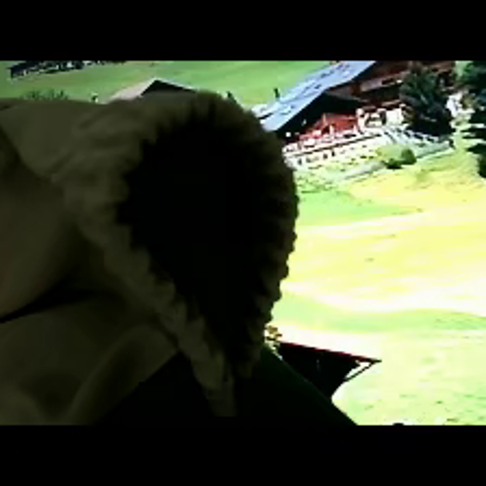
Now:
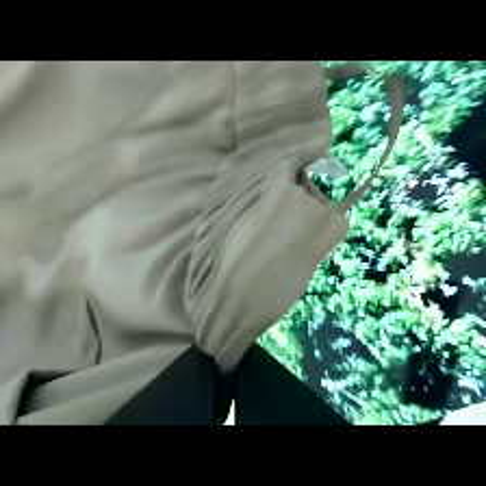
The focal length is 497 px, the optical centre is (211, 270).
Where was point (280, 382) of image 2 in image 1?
on the gripper
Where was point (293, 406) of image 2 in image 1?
on the gripper
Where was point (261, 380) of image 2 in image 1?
on the gripper
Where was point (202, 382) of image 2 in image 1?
on the gripper
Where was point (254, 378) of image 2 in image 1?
on the gripper
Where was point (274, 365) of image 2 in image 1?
on the gripper
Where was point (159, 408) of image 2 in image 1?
on the gripper
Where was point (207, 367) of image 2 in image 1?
on the gripper
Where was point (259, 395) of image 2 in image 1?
on the gripper
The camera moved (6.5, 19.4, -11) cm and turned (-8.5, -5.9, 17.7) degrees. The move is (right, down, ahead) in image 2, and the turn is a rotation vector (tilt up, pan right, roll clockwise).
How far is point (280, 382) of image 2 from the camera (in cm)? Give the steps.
Same point in image 1: it moves with the camera, so can't triangulate
Estimated depth ~ 12.2 cm
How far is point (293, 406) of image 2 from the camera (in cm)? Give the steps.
Same point in image 1: it moves with the camera, so can't triangulate
Estimated depth ~ 11.1 cm
